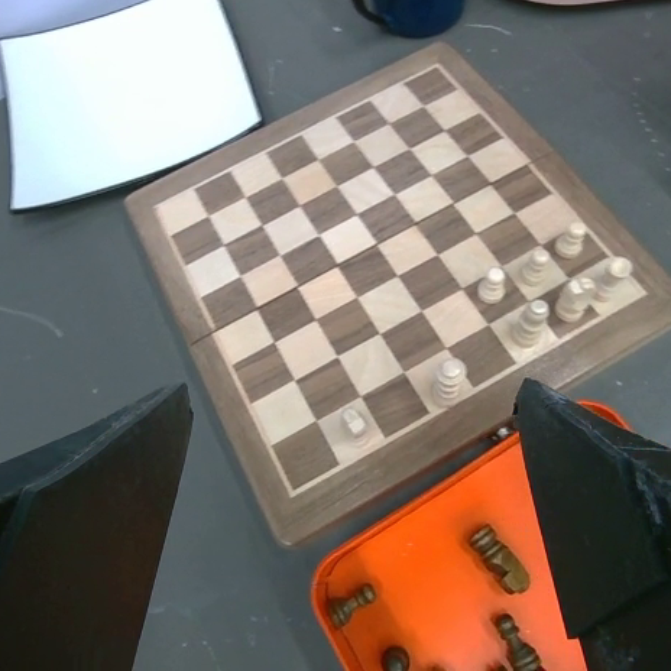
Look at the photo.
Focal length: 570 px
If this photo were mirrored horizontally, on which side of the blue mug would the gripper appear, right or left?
right
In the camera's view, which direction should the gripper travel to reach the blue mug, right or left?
right
